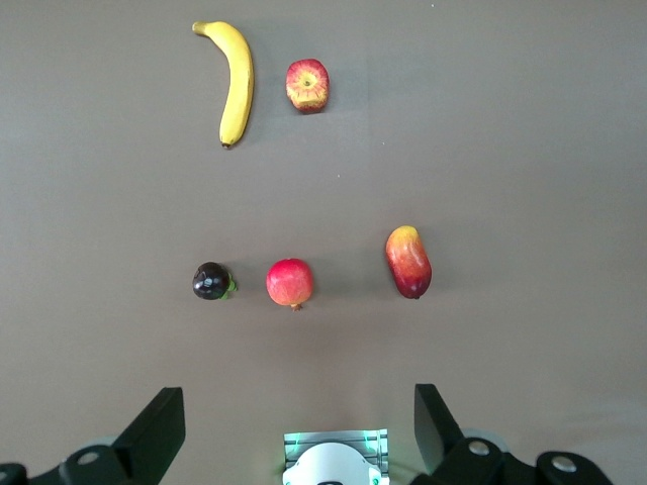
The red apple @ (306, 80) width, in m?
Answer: 0.060 m
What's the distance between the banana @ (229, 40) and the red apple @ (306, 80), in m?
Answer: 0.136 m
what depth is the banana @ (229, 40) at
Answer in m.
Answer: 0.584 m
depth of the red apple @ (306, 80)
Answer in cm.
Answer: 56.4 cm
